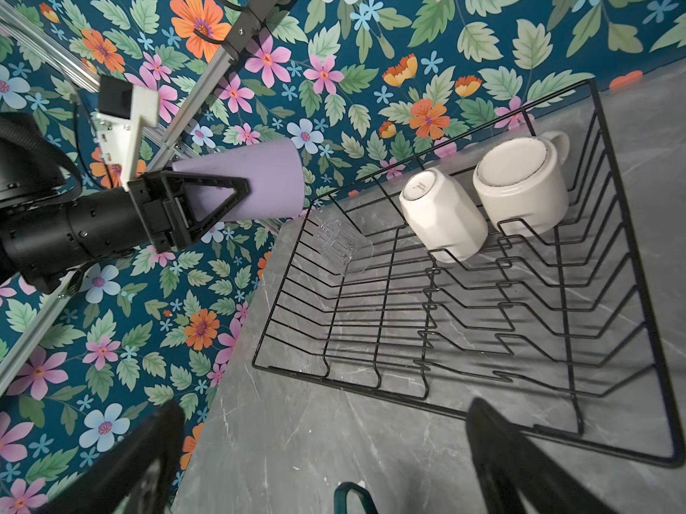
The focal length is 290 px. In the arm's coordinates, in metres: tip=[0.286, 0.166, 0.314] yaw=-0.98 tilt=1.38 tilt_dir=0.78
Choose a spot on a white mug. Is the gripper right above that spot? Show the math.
White mug: at (518, 174)
Going straight down, the gripper lands: below the picture
Offset right in the picture ≈ 0.121 m
Offset up in the picture ≈ 0.247 m
Picture right, in the arm's axes = (cos(yaw), sin(yaw)) = (cos(-0.98), sin(-0.98)) = (0.557, -0.830)
Picture up, in the arm's axes = (-sin(yaw), cos(yaw)) = (0.830, 0.557)
Move = offset right · picture right + offset up · picture up = 0.121 · (0.557, -0.830) + 0.247 · (0.830, 0.557) = (0.272, 0.037) m
Goal = tip + move = (0.286, 0.166) + (0.272, 0.037) = (0.558, 0.203) m
Distance to move = √(0.272² + 0.037²) = 0.275 m
Lined up (within 0.02 m)? 0.275 ≥ 0.02, so no
